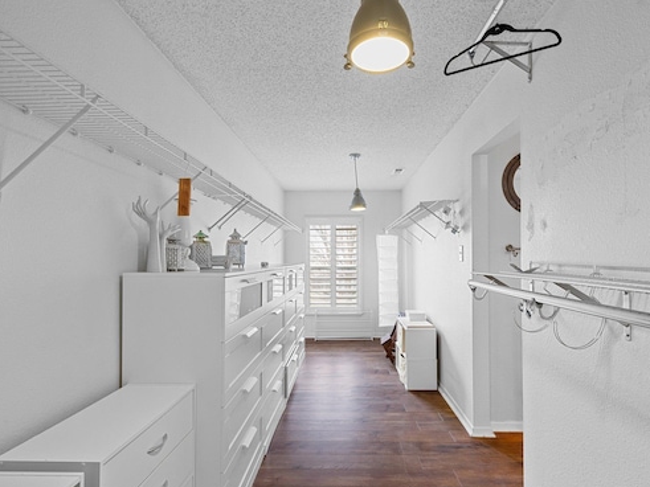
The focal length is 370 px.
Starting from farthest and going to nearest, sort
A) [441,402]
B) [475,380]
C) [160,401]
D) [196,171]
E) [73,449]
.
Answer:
1. [441,402]
2. [475,380]
3. [196,171]
4. [160,401]
5. [73,449]

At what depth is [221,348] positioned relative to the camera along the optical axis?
184cm

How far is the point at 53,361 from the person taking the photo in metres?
1.47

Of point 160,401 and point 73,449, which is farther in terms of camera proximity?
point 160,401

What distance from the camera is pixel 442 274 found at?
13.0 feet

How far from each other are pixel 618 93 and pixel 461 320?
2301 millimetres

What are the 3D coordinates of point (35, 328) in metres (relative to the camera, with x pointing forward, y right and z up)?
(1.39, -1.04, -0.31)

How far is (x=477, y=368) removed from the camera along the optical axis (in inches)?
116

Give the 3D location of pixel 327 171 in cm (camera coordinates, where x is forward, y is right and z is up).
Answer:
(526, 5, 100)

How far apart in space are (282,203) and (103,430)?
5395 millimetres

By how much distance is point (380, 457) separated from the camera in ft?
8.60

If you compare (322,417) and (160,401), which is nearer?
(160,401)

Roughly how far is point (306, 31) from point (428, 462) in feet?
9.31

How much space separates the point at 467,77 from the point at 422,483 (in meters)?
2.71

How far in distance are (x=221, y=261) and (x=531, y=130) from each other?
6.61 ft

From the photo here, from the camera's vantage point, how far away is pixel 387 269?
20.5ft

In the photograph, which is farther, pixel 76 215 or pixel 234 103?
pixel 234 103

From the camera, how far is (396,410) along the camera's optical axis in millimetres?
3430

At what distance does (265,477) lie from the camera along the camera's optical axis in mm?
2425

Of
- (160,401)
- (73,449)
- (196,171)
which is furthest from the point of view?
(196,171)

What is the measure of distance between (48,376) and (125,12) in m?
1.69

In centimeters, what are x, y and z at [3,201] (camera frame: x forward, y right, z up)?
(128, -104, 13)

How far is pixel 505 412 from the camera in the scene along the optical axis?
2.99 meters
